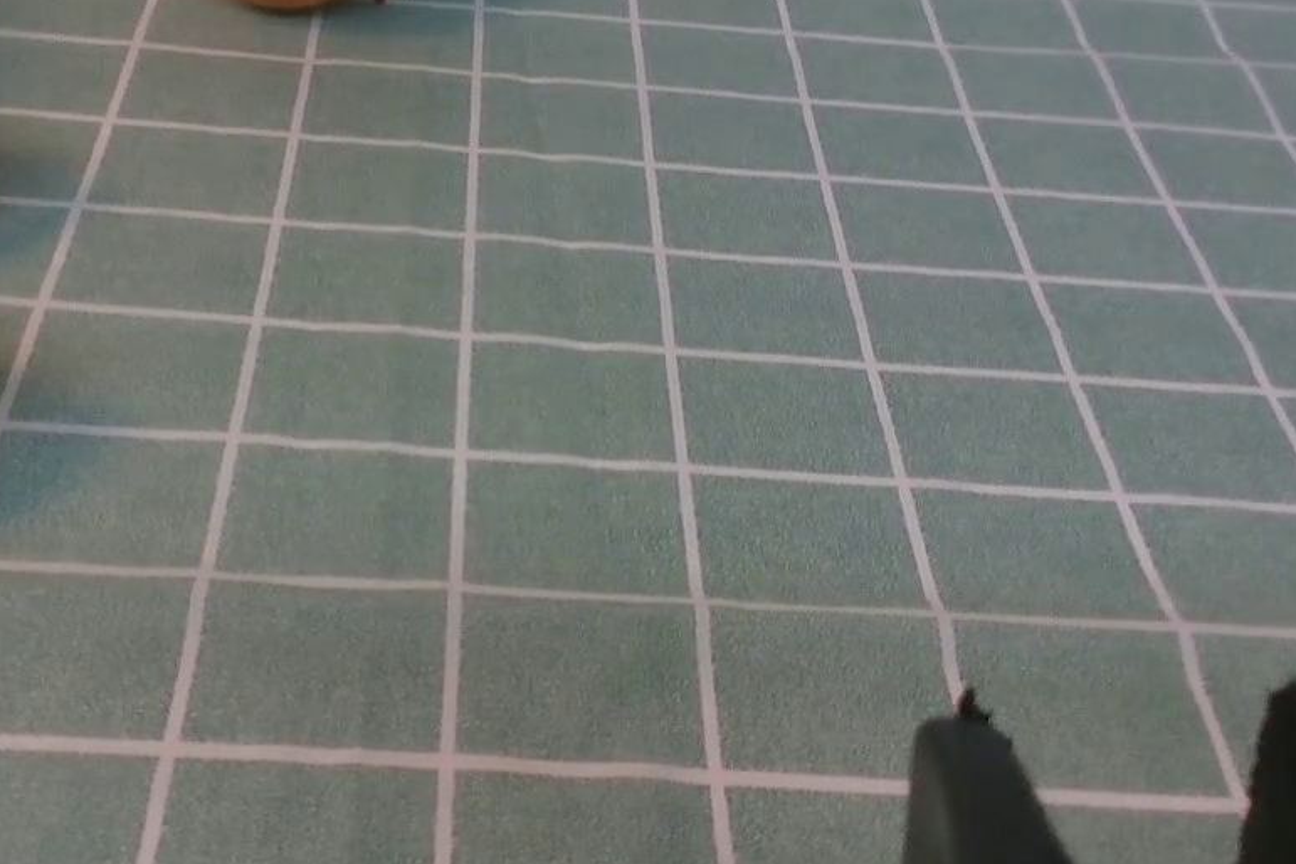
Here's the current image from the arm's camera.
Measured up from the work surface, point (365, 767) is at 0.000 m.
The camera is 0.220 m above the work surface.
